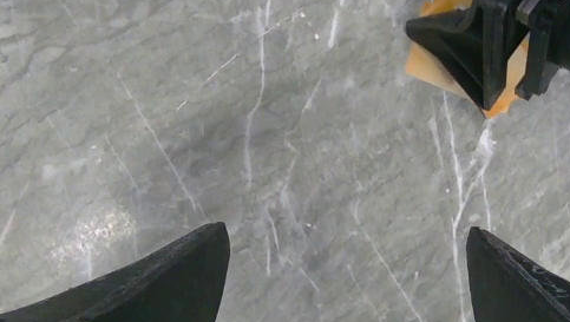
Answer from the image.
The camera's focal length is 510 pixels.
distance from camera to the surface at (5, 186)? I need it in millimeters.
It's about 296 millimeters away.
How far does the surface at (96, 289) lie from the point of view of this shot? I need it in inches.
The surface at (96, 289) sits about 3.9 inches away.
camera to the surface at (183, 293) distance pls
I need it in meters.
Looks like 0.119 meters.
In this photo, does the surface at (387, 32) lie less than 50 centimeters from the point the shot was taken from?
yes
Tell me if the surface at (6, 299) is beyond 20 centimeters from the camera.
yes
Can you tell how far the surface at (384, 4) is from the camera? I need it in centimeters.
It's about 34.1 centimeters away.
